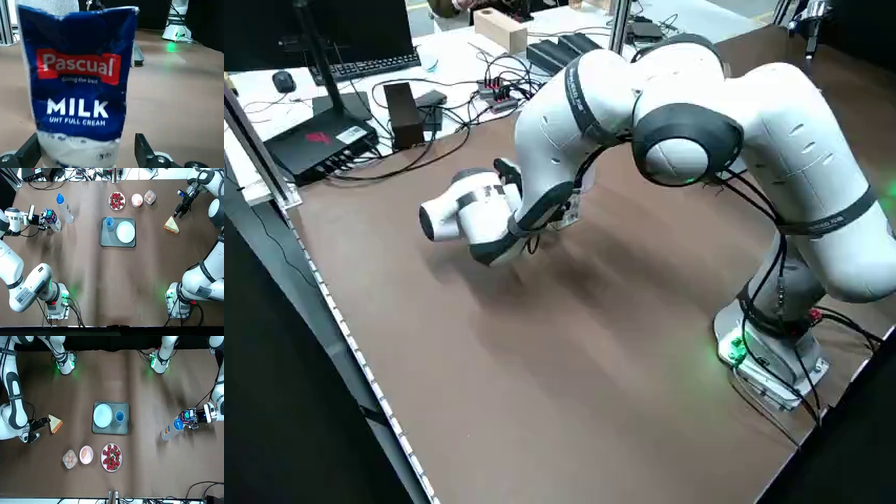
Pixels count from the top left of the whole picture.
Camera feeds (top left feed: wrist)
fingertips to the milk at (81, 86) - 7.1 centimeters
